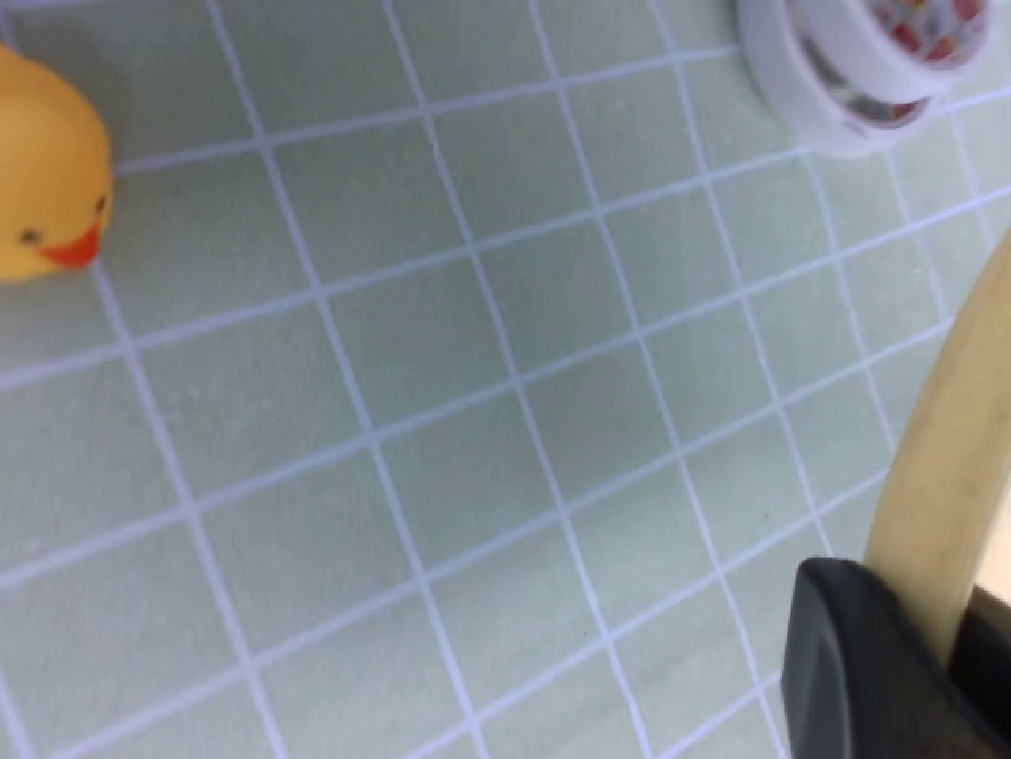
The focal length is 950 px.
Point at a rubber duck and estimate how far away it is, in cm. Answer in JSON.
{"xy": [48, 166], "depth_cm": 19.8}
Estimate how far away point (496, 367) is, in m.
0.28
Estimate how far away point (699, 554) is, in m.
0.30
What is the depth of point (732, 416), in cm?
31.5
